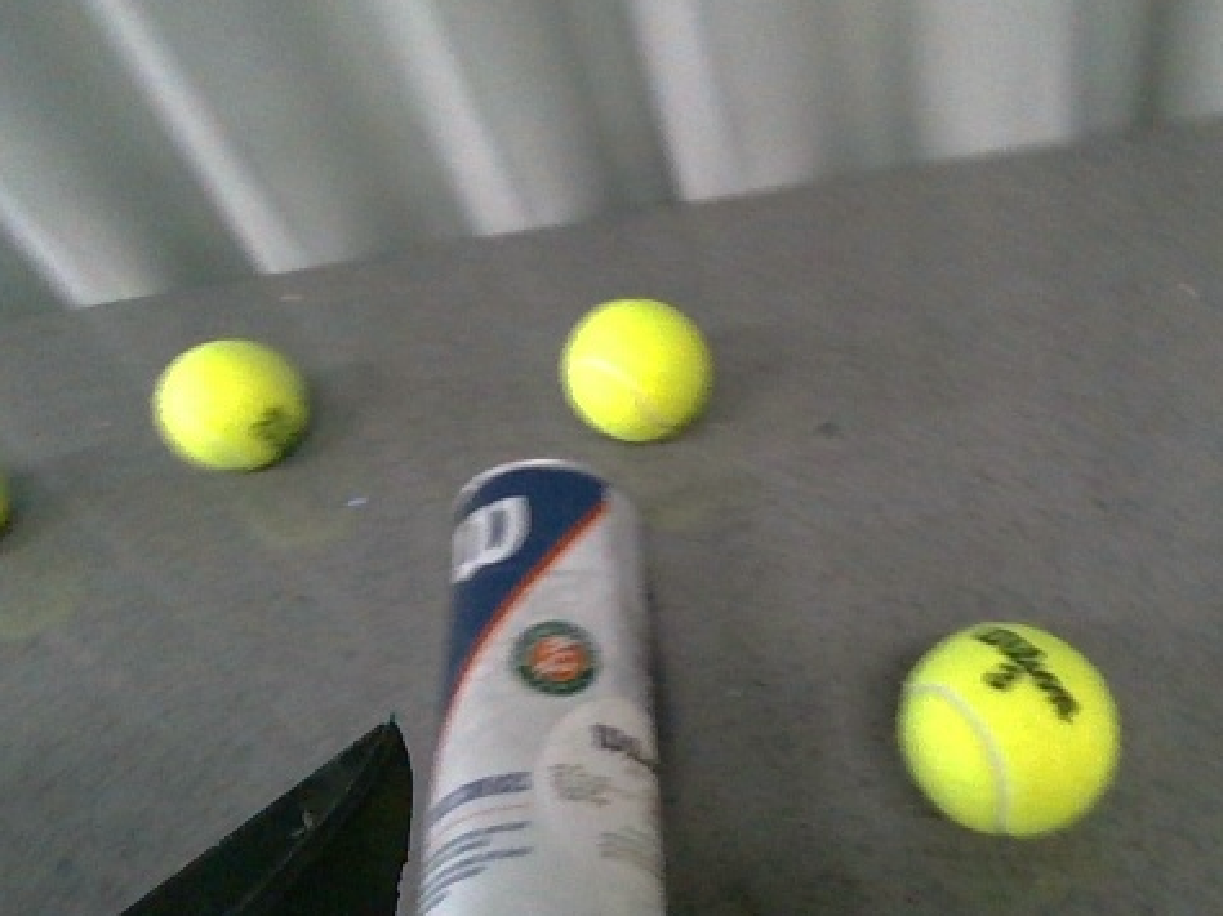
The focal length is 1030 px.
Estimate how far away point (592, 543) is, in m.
0.385
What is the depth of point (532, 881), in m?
0.280
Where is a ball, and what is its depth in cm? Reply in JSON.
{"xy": [1007, 713], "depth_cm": 30.3}
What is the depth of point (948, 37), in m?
0.593
